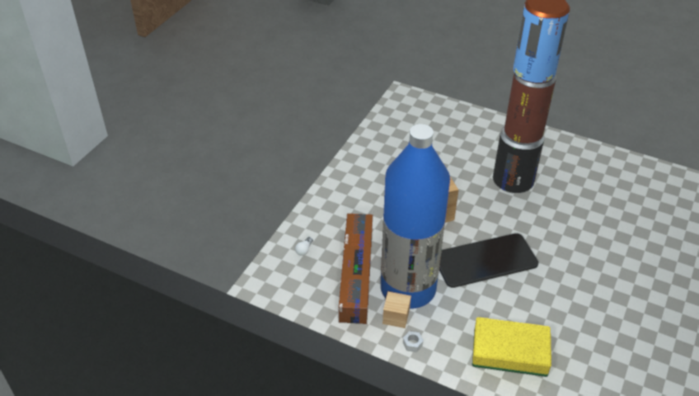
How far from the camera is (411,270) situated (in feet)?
3.721

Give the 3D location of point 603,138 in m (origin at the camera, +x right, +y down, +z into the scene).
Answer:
(0.850, -0.200, 2.633)

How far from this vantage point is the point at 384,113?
154.0cm

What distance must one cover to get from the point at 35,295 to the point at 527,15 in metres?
0.804

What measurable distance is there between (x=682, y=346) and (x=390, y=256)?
1.463 ft

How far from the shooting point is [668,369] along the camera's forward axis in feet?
3.678

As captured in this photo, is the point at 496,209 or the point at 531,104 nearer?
the point at 531,104

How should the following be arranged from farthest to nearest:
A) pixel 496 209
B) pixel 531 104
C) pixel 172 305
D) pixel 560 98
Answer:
pixel 560 98
pixel 496 209
pixel 531 104
pixel 172 305

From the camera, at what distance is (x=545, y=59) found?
118.4 centimetres

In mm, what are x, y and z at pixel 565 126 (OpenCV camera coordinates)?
(732, -242, 2677)

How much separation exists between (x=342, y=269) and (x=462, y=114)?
49.0cm

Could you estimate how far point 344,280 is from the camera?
1.186 m

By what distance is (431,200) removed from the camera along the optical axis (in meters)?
1.040

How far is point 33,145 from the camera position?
100.52 inches

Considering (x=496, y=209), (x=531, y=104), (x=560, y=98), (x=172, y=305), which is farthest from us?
(x=560, y=98)

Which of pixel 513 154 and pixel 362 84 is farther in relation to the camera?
pixel 362 84

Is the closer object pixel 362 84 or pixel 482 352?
pixel 482 352

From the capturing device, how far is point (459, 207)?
1.354 meters

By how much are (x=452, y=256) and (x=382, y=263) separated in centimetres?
14.7

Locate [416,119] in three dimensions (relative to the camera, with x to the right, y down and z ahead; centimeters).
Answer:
(13.0, -15.3, 152.7)

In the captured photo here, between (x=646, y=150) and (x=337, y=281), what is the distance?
1704 mm

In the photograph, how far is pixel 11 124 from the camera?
8.308 ft

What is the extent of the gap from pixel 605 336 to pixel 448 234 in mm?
295
